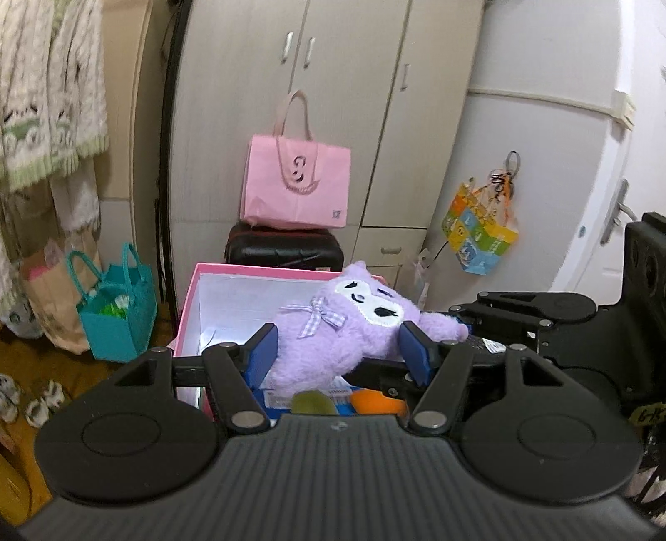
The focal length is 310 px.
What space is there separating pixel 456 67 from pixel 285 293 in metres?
1.141

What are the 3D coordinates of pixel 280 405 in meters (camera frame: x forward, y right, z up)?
(0.266, -0.053, -0.140)

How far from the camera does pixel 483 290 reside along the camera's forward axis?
1029 mm

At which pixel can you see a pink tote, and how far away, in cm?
(296, 187), 90.0 cm

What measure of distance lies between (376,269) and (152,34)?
1309 mm

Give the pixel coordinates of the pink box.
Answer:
(196,300)

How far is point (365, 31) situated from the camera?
822 mm

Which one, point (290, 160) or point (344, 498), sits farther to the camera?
point (290, 160)

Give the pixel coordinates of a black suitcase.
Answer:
(285, 250)

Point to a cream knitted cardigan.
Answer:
[50, 96]

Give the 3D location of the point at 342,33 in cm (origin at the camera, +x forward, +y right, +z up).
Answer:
(80.7, 1.7, 71.5)

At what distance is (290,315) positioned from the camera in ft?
0.530

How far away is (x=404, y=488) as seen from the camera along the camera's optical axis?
0.132 feet

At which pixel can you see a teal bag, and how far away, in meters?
[119,316], 0.673 meters

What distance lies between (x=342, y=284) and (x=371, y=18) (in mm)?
1023

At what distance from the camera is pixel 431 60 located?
37.28 inches

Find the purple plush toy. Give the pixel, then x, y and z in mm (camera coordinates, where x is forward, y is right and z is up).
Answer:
(333, 333), at (153, -2, -38)

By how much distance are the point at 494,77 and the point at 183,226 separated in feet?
4.178

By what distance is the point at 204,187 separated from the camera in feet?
2.994

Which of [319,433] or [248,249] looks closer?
[319,433]

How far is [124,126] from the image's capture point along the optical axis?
2.619 ft

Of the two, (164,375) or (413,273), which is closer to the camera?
(164,375)

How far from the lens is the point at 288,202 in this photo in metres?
0.896
